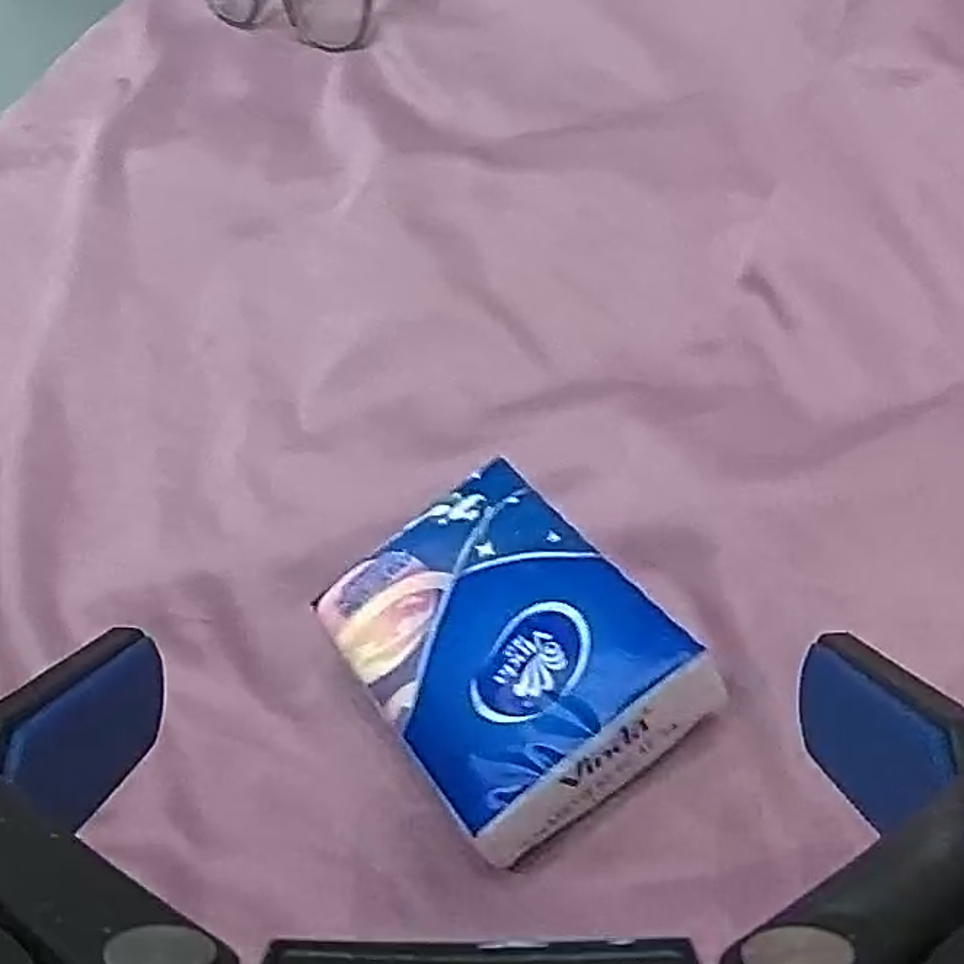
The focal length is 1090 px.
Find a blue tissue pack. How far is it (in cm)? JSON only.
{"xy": [526, 670], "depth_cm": 18.9}
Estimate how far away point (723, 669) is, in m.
0.199
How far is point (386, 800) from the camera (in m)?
0.204
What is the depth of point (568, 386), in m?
0.262
